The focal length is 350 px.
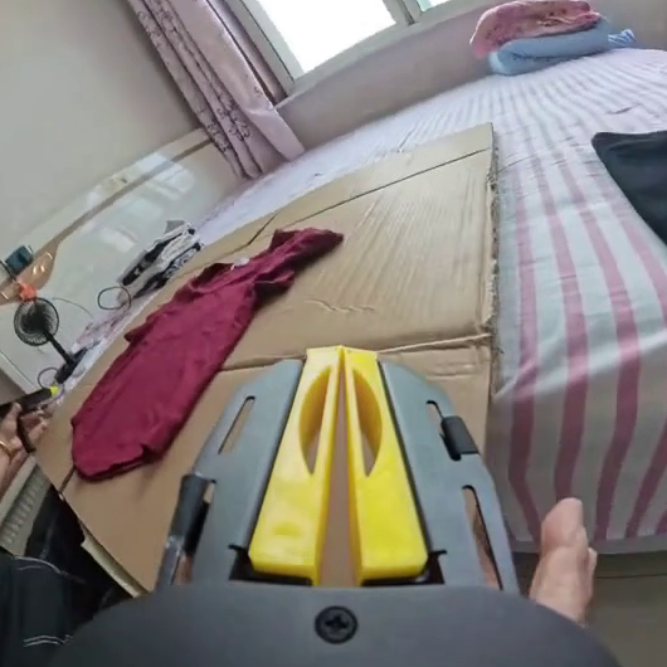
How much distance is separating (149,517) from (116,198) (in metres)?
1.980

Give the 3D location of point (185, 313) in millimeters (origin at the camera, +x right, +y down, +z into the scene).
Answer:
(-323, -45, 729)

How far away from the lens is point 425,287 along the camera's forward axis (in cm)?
34.0

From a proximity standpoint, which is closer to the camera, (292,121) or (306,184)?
(306,184)

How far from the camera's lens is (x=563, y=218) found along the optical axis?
324 mm

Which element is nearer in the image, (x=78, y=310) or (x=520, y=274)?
(x=520, y=274)

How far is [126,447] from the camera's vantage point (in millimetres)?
426

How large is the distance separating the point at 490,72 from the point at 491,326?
2091 mm

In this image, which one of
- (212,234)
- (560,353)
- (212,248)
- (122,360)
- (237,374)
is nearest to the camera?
(560,353)

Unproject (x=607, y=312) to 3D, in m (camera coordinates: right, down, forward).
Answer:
(0.202, -0.017, 0.213)

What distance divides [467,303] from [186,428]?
0.334 meters

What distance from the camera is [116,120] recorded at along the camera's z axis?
1.712 meters

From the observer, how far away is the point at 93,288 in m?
1.513

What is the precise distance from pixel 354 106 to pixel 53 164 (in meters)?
1.816

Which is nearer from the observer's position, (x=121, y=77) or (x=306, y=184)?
(x=306, y=184)

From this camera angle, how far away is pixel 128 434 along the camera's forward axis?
1.485ft

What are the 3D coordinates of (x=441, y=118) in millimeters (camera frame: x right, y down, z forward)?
(378, -760, 1081)

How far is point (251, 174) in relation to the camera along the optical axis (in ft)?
7.784

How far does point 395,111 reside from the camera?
1920 mm

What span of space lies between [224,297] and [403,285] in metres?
0.404

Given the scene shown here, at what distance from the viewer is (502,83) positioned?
1163 mm

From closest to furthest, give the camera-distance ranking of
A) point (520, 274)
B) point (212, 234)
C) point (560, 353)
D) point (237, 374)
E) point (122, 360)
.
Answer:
point (560, 353) < point (520, 274) < point (237, 374) < point (122, 360) < point (212, 234)

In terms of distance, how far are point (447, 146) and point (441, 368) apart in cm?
64.5
